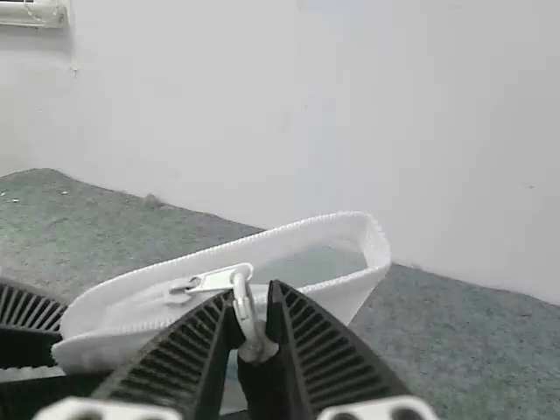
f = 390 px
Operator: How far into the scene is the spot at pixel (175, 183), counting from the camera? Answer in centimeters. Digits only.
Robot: 56.7
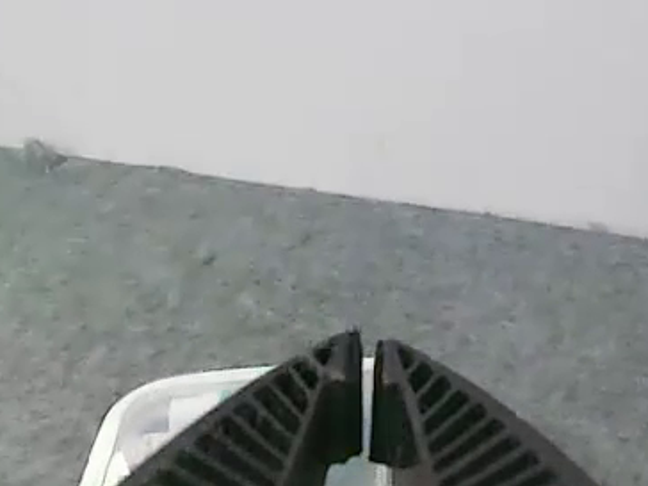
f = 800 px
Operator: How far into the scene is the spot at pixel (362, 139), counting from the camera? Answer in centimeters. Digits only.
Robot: 49.9
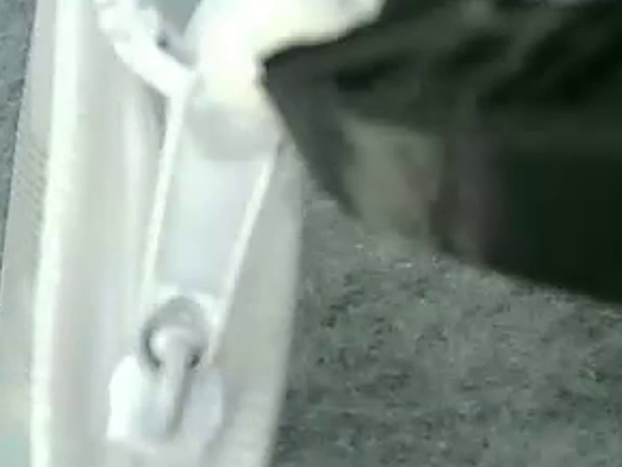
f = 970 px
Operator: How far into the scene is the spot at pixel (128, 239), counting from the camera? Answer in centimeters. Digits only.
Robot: 9.6
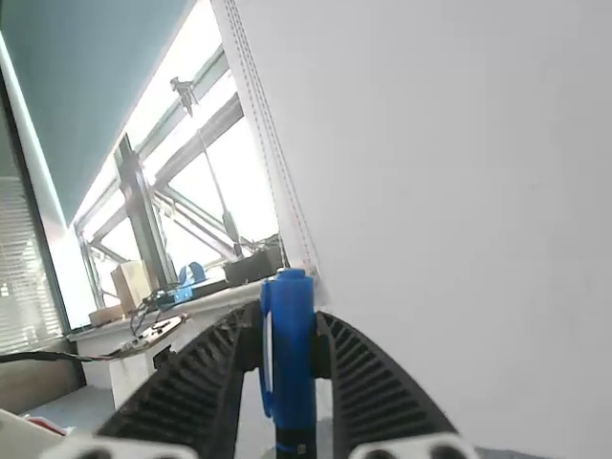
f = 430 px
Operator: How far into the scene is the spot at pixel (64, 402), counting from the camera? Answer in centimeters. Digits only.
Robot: 166.1
